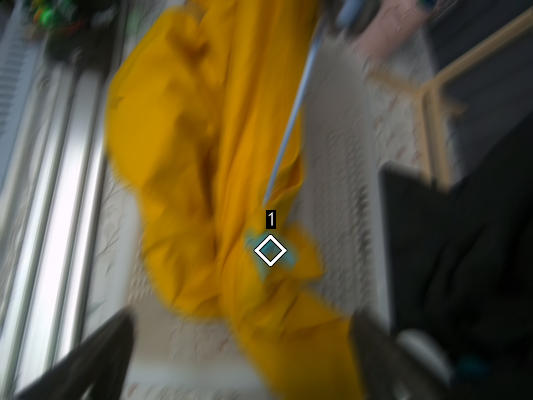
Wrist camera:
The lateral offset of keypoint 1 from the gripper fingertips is 1.8cm to the right.
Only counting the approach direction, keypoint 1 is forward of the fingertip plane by 7.8cm.
